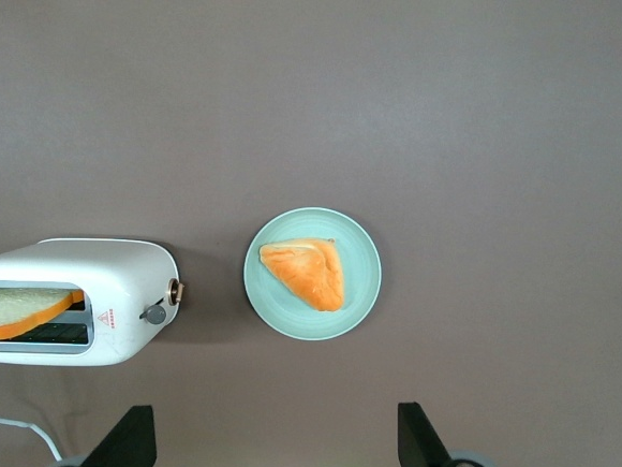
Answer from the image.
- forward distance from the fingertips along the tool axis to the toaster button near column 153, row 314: 33cm
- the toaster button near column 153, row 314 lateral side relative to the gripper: left
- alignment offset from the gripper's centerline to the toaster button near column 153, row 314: 17cm left, then 6cm down
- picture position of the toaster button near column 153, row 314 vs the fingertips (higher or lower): higher
